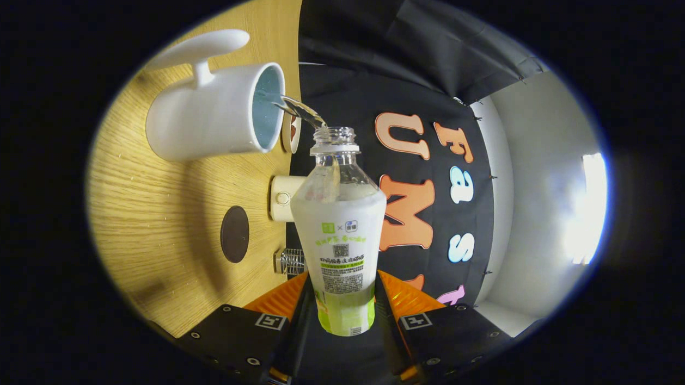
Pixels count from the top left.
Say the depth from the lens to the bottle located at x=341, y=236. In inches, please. Depth: 3.5 inches.
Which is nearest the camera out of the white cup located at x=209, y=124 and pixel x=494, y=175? The white cup located at x=209, y=124, it seems.
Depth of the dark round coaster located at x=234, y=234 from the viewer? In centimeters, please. 19.3 centimeters from the camera.
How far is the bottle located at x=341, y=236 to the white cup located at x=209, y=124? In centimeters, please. Looks like 9.0 centimeters.
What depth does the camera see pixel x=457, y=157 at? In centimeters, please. Its depth is about 91.7 centimeters.
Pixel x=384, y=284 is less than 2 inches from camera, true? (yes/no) no
